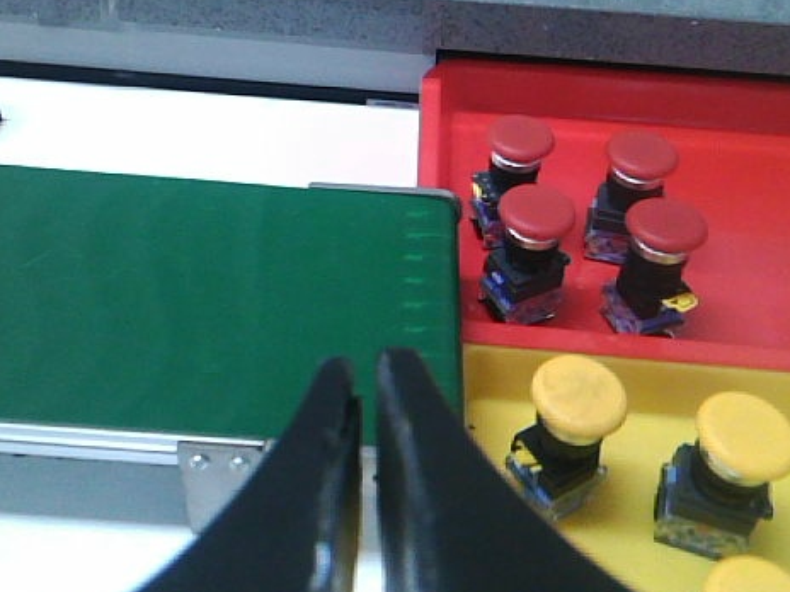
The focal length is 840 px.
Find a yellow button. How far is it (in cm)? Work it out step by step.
Pixel: (578, 395)
Endpoints: (559, 357), (599, 438)
Size in the image = √((599 - 559)² + (438 - 357)²) = 90 px
Actual size ≈ 3.5 cm
Depth = focal length · actual size / size in the image = 840 · 3.5 / 90 = 32.7 cm
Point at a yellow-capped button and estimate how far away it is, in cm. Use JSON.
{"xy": [744, 584], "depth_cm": 27.8}
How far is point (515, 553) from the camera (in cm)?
6.8
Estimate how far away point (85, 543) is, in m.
0.360
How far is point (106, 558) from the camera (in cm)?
35.5
